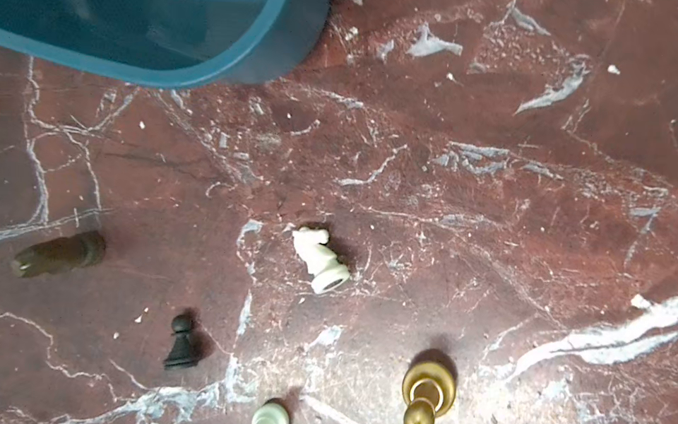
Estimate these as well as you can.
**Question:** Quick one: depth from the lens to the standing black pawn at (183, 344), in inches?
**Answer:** Close to 10.4 in.

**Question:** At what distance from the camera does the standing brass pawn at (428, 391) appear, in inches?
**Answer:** About 8.6 in.

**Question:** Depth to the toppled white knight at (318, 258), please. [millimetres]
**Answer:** 236 mm or so.

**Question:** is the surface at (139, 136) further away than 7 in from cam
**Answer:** Yes.

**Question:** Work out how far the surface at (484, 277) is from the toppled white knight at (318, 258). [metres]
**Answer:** Roughly 0.079 m.

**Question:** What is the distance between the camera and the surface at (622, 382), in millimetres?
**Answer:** It's roughly 202 mm from the lens.

